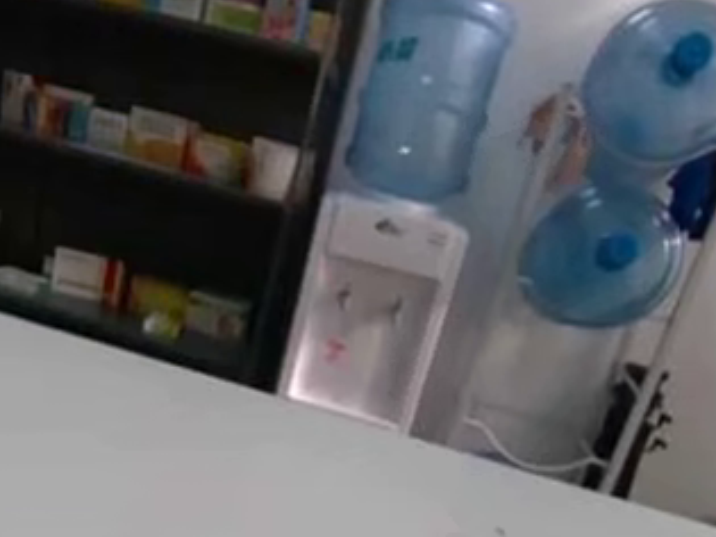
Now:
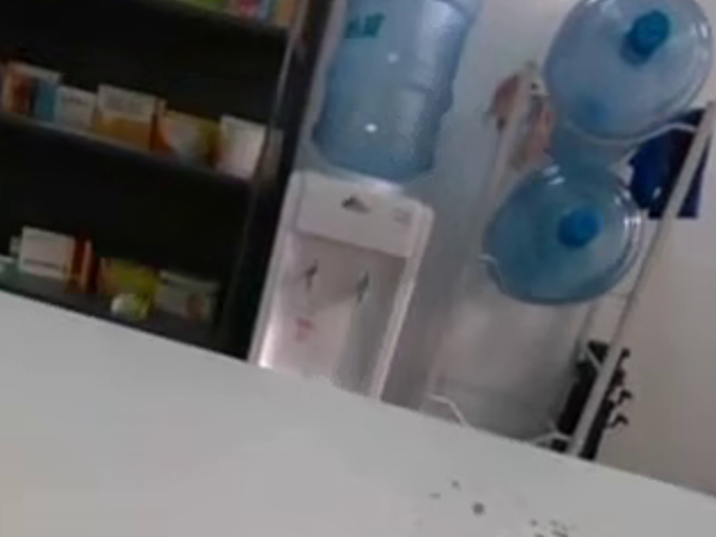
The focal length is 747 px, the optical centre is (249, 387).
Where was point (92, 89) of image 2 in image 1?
[124, 111]
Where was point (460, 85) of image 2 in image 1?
[495, 106]
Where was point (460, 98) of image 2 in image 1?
[495, 120]
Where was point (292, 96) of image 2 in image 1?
[324, 118]
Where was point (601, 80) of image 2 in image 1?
[640, 101]
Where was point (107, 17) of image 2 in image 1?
[141, 40]
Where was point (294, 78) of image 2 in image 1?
[327, 100]
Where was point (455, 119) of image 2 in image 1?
[490, 141]
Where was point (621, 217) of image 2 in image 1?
[661, 239]
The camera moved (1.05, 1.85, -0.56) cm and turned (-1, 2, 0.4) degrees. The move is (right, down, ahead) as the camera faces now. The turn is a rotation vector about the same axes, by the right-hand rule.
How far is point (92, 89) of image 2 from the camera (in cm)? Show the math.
In image 1: (124, 111)
Lens distortion: small
Corrected for the turn = (124, 111) rotated by (1, -2, -0.4) degrees = (94, 95)
Disparity in y = 95 − 89 = 6 px, too small to triangulate
Depth by eye ≈ 189.4 cm
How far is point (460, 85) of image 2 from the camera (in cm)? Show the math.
In image 1: (495, 106)
Lens distortion: small
Corrected for the turn = (495, 106) rotated by (1, -2, -0.4) degrees = (466, 93)
Disparity in y = 93 − 85 = 8 px, too small to triangulate
Depth by eye ≈ 172.8 cm
